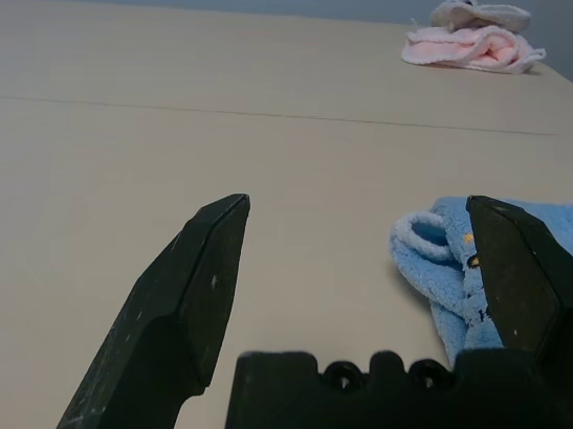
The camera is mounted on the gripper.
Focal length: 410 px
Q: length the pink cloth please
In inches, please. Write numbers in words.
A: Eight inches.
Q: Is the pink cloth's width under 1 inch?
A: No.
